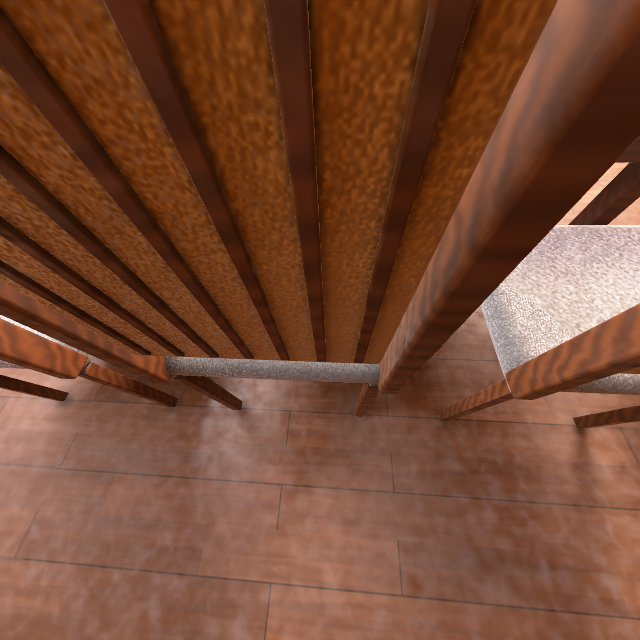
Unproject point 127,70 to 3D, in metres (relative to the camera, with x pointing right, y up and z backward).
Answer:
(-0.086, 0.111, -0.108)

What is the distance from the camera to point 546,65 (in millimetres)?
116

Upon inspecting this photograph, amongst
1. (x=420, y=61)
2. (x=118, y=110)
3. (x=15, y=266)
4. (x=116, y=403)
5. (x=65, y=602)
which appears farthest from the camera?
(x=116, y=403)

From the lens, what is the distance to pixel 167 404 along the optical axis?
3.071 ft

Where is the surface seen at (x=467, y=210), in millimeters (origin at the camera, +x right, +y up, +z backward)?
(111, 82, -183)

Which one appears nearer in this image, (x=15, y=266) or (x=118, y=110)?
(x=118, y=110)

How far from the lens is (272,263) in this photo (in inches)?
8.28

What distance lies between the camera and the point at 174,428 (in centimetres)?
93.9

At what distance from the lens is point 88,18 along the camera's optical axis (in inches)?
3.78

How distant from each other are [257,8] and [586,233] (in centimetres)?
98.1

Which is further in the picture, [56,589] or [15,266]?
[56,589]

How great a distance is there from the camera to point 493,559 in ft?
2.36

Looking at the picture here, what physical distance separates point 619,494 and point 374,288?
4.005ft

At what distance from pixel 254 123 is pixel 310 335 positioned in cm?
23.7

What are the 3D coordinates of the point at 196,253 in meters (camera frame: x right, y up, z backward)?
(-0.104, 0.056, -0.205)

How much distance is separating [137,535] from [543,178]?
1228 mm

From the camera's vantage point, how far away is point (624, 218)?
4.652 feet

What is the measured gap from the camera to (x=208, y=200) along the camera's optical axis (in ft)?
0.51

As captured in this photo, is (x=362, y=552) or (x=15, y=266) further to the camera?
(x=362, y=552)

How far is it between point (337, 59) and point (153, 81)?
0.266ft

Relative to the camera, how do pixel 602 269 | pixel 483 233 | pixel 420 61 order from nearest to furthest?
pixel 420 61 < pixel 483 233 < pixel 602 269

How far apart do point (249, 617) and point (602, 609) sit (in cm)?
96.4

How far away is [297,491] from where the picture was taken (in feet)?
2.70
